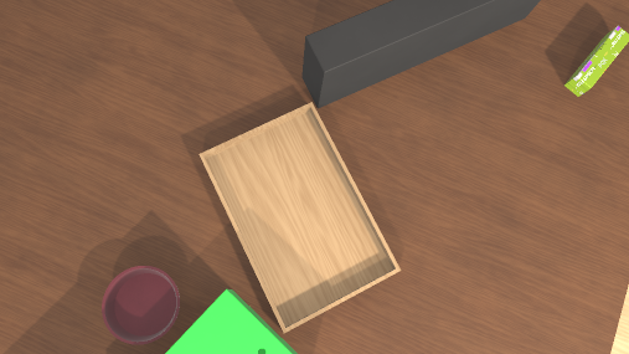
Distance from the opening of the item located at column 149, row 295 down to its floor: 1.7 cm
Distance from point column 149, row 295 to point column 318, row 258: 15.8 cm
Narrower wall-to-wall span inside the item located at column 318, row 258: 11.4 cm
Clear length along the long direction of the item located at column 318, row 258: 17.7 cm
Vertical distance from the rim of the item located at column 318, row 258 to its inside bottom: 1.4 cm
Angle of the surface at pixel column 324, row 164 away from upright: 90°
